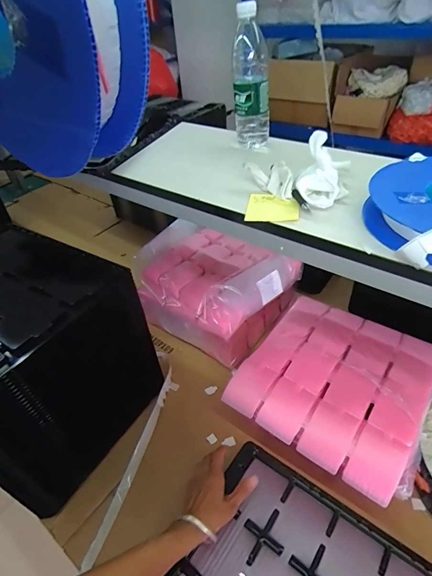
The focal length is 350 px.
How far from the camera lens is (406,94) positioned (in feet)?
5.718

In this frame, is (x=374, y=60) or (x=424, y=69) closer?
(x=424, y=69)

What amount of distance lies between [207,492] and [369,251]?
1.412ft

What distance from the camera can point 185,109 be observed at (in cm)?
127.2

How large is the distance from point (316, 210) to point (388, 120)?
1.720 meters

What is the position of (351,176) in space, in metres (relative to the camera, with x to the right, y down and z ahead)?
(0.215, -0.178, 0.548)

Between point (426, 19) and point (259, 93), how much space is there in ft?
4.968

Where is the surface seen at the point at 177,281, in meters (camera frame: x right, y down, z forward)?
(-0.094, -0.017, 0.847)

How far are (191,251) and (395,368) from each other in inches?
21.82

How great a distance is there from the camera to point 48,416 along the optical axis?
0.623 m

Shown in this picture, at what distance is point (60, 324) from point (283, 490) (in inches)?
18.39

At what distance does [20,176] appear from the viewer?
1659mm

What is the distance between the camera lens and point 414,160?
0.499 metres

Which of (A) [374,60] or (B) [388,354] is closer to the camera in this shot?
(B) [388,354]

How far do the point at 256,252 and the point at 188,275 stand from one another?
185 millimetres

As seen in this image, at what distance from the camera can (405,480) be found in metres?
0.557

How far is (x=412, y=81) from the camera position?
182.9 centimetres

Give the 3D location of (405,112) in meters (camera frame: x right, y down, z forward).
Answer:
(0.959, -0.884, 1.743)

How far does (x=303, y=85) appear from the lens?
6.606 feet

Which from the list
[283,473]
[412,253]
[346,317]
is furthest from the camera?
[346,317]

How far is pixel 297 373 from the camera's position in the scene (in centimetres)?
66.9

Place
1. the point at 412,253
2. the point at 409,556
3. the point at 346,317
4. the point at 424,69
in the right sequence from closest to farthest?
1. the point at 412,253
2. the point at 409,556
3. the point at 346,317
4. the point at 424,69

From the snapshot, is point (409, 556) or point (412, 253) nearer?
point (412, 253)
